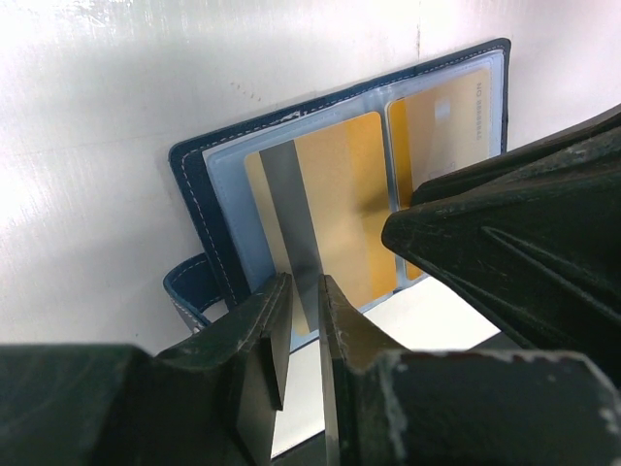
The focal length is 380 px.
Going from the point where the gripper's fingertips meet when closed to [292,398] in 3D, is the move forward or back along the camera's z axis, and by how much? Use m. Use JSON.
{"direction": "forward", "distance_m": 0.039}

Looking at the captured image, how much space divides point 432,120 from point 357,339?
0.356ft

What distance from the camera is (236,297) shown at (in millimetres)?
142

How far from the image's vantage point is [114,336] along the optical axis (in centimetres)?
13.0

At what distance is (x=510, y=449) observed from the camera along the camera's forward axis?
0.029m

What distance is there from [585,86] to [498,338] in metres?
0.170

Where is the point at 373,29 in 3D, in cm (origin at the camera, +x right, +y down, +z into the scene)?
(2.1, -7.5, 13.7)

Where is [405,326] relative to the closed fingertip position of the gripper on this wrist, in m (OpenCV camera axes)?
(0.055, 0.034, 0.063)

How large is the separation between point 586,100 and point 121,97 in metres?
0.246

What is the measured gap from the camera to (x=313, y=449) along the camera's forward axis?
213 millimetres

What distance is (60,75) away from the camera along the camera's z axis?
0.098 m

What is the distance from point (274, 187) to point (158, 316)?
0.204 ft

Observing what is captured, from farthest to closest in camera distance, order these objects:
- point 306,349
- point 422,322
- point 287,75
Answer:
point 422,322 → point 306,349 → point 287,75

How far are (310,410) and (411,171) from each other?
13.2 centimetres

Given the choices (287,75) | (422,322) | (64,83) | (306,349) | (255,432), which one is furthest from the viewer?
(422,322)

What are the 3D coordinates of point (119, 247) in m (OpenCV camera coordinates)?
(-0.062, 0.003, 0.121)

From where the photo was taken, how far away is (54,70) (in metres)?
0.097

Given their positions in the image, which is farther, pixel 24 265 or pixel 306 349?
pixel 306 349

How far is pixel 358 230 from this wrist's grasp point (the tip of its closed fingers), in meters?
0.030

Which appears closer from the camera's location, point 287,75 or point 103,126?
point 103,126

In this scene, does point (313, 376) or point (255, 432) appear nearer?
point (255, 432)

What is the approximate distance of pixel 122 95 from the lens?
106 millimetres

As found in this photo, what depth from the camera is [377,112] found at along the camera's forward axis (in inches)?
5.57

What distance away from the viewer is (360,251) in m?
0.162

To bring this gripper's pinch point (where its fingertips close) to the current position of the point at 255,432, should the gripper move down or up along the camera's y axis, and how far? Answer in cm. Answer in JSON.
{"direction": "down", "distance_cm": 2.4}

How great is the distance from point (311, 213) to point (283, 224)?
0.039 feet

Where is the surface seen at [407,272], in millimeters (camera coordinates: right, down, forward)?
(44, 17, 183)
